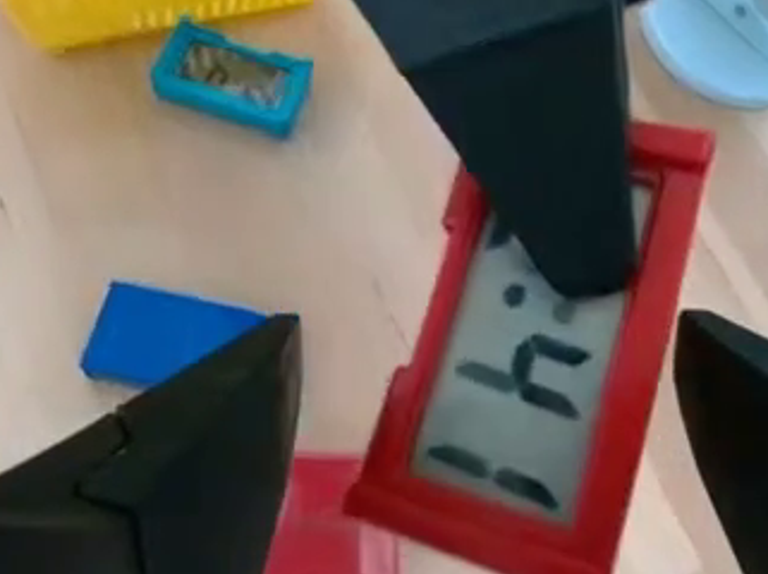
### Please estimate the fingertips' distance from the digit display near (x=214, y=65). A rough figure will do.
0.27 m

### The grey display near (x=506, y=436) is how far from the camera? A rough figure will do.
0.10 m

